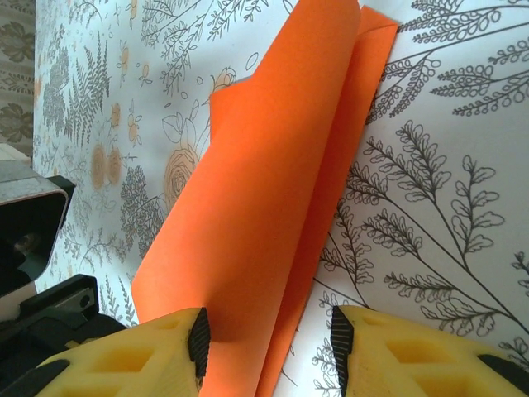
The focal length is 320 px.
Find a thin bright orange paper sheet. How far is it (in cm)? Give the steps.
Position in the image: (235, 248)
Opposite edges: (197, 168), (331, 218)
Size in pixels = sqrt((331 - 197)^2 + (218 - 168)^2) = 143 px
Physical size: about 4.4 cm
Depth = focal length * physical size / size in pixels = 320 * 4.4 / 143 = 9.8 cm
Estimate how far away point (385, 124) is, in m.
0.09
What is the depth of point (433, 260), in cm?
8.1
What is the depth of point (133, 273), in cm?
22.1
